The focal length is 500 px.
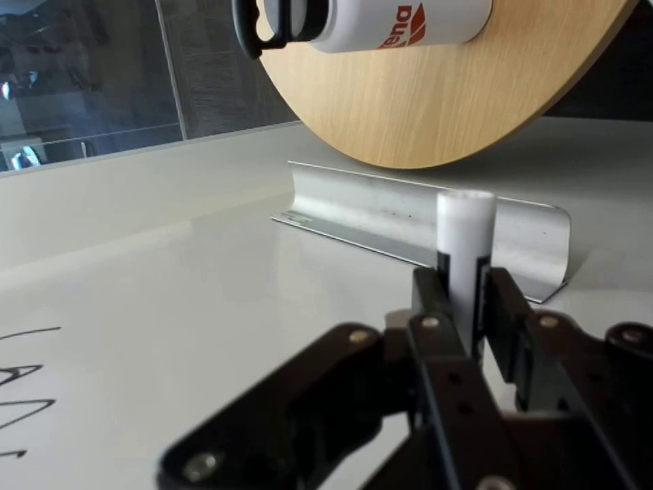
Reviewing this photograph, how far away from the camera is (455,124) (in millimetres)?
603

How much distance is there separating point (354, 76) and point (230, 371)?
0.55 m

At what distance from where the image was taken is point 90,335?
334 millimetres

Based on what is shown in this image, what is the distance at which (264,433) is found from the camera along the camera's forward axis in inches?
3.55

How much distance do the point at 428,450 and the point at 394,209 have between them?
0.34 metres

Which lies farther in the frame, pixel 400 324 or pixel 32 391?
pixel 32 391

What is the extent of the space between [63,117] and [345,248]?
1.01m

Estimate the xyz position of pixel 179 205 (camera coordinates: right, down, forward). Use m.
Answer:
(-0.177, -0.047, 0.623)

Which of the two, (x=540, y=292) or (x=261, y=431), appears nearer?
(x=261, y=431)

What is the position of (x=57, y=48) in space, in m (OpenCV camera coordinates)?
(-0.605, -0.444, 1.187)

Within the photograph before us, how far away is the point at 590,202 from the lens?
1.665 ft

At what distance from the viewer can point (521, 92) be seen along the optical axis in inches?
20.51

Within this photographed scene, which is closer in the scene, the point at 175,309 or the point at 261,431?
the point at 261,431

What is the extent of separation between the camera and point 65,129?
3.868 feet

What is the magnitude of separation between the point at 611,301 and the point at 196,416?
256mm

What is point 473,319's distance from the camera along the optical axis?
15.7cm

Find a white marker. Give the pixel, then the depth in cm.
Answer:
[466, 228], 15.4 cm

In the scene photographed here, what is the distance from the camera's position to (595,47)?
1.476 feet
